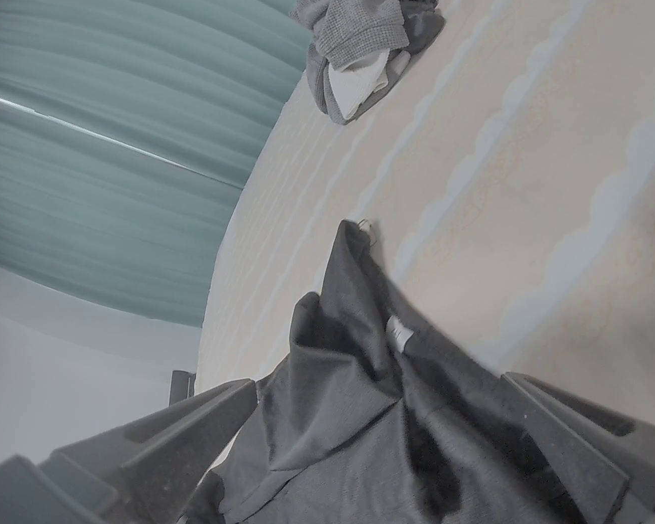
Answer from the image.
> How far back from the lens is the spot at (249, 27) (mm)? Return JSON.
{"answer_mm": 1024}
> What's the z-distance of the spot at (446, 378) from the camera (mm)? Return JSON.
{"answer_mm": 100}
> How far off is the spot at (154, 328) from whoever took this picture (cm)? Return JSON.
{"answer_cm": 226.1}
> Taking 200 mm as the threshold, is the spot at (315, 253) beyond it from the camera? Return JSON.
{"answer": true}
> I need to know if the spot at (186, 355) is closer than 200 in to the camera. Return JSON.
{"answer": true}
